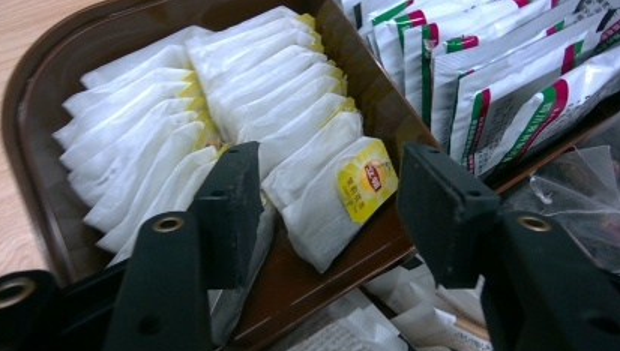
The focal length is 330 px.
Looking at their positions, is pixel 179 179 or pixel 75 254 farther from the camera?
pixel 179 179

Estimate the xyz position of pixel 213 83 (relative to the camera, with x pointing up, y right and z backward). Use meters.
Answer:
(0.038, -0.040, -0.134)

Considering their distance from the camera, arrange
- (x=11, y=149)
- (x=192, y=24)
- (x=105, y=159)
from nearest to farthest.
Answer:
(x=11, y=149)
(x=105, y=159)
(x=192, y=24)

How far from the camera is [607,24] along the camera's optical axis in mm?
140

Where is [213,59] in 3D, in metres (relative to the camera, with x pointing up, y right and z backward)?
(0.049, -0.040, -0.137)

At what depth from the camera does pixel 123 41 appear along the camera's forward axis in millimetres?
131

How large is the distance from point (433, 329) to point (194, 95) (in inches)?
5.03

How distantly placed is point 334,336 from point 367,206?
0.180 ft

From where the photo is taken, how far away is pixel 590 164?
12.0 centimetres

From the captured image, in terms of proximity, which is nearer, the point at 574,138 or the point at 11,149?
the point at 11,149

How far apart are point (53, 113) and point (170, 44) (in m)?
0.052

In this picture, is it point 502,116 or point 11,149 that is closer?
point 11,149

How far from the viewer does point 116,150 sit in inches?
4.83

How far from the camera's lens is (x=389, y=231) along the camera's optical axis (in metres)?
0.143

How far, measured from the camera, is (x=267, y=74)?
13.9 cm

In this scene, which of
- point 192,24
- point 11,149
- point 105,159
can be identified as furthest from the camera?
point 192,24

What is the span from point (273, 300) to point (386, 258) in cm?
5.0

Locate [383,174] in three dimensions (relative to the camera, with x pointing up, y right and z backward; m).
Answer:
(0.000, 0.033, -0.145)

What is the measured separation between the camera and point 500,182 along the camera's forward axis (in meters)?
0.131

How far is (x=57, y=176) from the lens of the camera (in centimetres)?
10.8

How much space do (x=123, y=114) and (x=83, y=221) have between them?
0.140 feet

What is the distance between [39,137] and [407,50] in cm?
13.7

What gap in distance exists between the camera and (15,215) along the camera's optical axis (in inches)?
5.77
